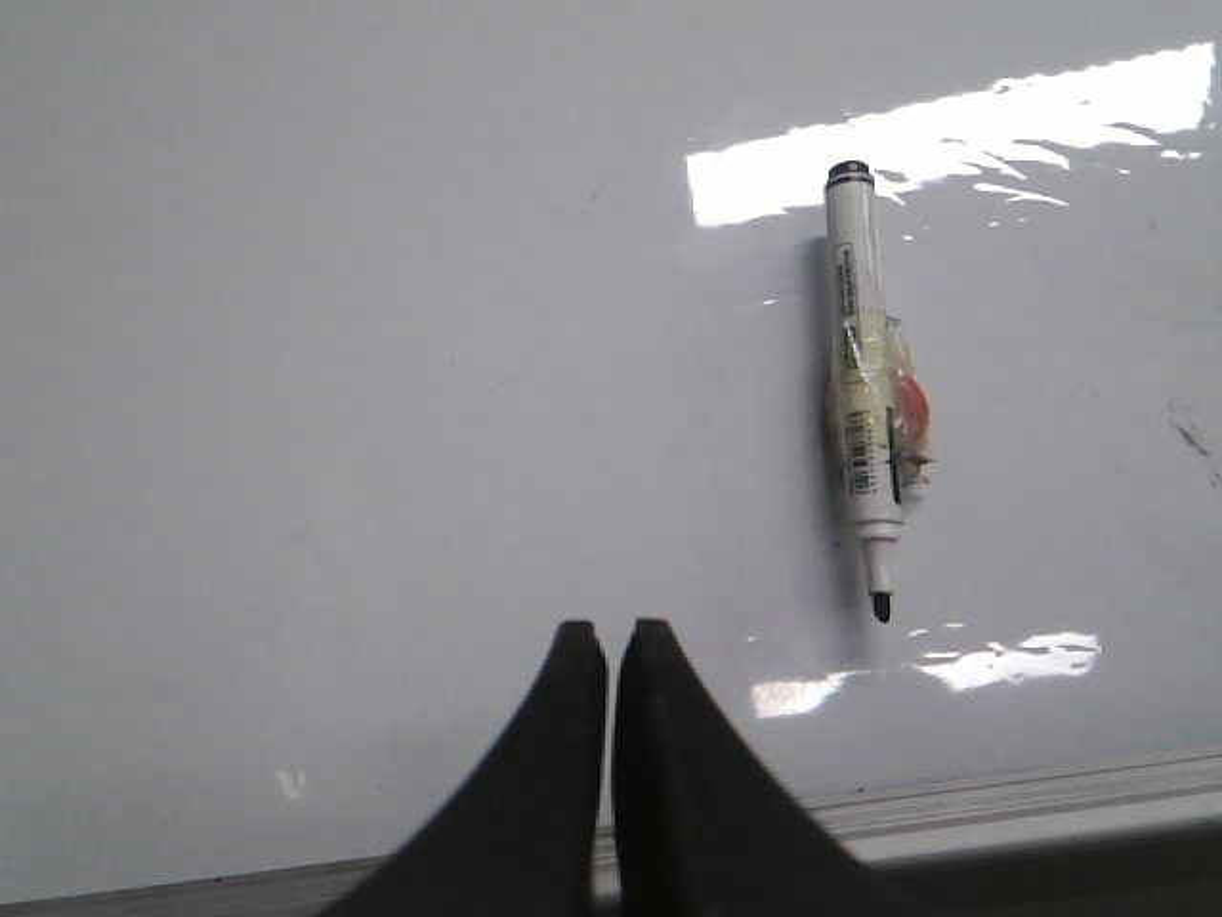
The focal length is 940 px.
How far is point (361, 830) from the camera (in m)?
0.259
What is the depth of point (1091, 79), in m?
0.318
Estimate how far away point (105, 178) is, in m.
0.331
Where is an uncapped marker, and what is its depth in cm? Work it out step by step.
Position in the image: (871, 394)
Opposite edges: (841, 163), (886, 622)
Size in the image = sqrt((886 - 841)^2 + (622 - 163)^2) = 461 px
Actual size ≈ 13.5 cm
Depth = focal length * actual size / size in the image = 940 * 13.5 / 461 = 27.5 cm
